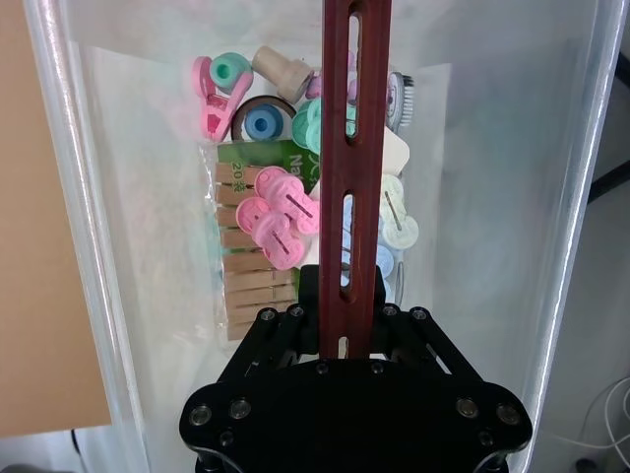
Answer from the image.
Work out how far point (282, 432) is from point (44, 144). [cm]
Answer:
Close to 36.3 centimetres.
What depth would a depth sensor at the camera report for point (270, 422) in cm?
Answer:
10.5 centimetres from the camera.
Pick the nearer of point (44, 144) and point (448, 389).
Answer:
Point (448, 389).
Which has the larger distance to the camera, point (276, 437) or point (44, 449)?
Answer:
Point (44, 449) is farther.
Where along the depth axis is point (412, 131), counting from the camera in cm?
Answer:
About 33.8 centimetres.
